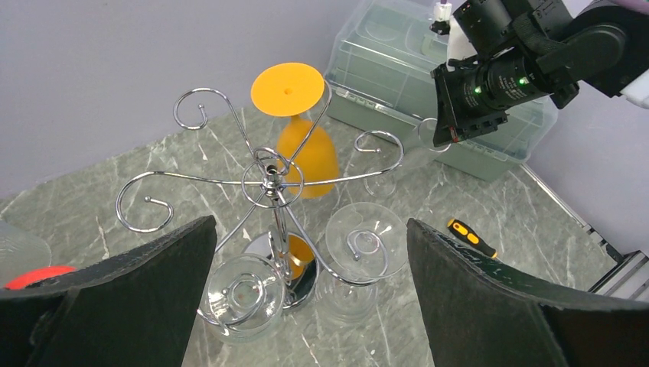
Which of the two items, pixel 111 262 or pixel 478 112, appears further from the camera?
pixel 478 112

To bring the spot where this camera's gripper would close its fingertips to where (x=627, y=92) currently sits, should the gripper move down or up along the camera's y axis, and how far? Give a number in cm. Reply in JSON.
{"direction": "up", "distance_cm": 9.1}

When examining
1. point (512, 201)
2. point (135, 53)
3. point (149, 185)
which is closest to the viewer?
point (135, 53)

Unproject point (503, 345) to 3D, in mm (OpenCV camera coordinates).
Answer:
(38, 33, 68)

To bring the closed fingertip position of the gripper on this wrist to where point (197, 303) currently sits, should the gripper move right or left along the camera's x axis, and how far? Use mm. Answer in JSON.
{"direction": "left", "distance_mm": 44}

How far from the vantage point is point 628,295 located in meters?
0.618

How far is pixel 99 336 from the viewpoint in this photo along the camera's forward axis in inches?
2.88

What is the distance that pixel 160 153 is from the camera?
0.680 meters

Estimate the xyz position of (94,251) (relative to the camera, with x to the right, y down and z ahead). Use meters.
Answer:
(-0.400, 0.115, 0.571)

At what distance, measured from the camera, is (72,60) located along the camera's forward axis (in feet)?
1.644

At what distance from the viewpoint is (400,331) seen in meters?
0.553

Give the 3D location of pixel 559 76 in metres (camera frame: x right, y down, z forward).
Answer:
(0.203, -0.094, 0.281)

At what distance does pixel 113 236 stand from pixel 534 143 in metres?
0.771

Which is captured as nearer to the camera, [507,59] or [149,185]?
[507,59]

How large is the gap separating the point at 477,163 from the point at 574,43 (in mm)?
429

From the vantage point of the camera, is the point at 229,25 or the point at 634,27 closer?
the point at 634,27

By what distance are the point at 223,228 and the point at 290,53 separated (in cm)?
40.0

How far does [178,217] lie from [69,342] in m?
0.593

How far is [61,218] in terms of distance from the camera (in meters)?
0.594

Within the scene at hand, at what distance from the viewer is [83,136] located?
1.978ft

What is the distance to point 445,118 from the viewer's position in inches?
17.74

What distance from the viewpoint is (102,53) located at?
0.516 metres

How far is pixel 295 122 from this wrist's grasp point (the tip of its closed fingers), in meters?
0.250

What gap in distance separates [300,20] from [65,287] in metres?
0.697

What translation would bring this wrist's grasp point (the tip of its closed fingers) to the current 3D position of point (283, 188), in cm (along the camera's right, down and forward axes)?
(-3.1, -1.5, 15.6)

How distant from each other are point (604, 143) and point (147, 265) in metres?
0.817

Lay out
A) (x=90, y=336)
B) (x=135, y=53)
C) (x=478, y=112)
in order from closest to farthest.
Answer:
(x=90, y=336), (x=478, y=112), (x=135, y=53)
